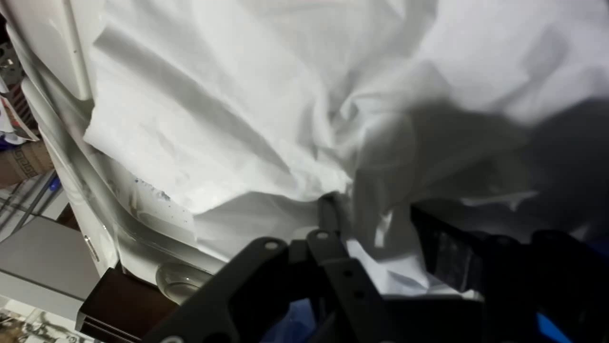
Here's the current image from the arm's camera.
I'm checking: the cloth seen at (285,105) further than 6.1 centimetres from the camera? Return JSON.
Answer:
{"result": true}
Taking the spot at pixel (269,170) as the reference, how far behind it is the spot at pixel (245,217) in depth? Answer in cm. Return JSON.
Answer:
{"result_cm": 3.1}
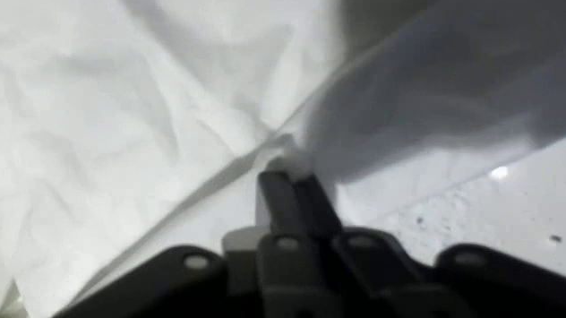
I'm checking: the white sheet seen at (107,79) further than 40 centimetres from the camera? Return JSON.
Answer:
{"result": false}
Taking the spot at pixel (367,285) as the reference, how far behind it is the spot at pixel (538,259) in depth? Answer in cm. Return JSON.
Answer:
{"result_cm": 11.0}
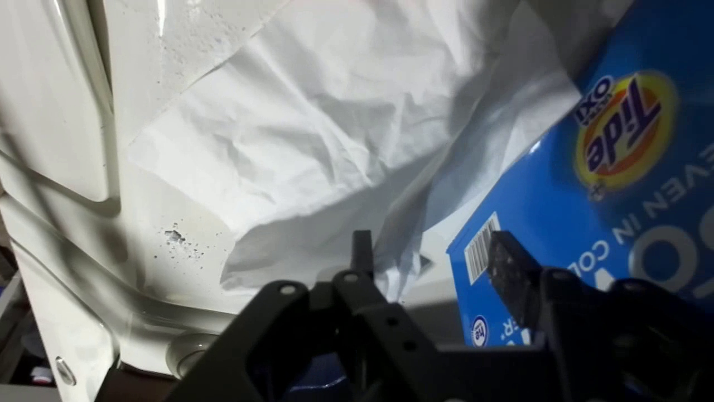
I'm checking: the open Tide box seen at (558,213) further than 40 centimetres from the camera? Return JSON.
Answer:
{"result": false}
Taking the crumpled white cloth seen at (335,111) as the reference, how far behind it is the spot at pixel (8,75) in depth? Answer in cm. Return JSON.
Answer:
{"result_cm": 5.0}
